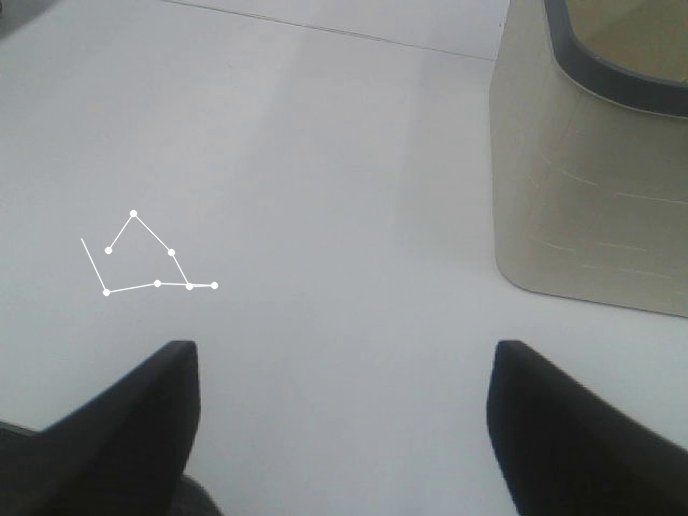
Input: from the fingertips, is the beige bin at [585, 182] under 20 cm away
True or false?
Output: False.
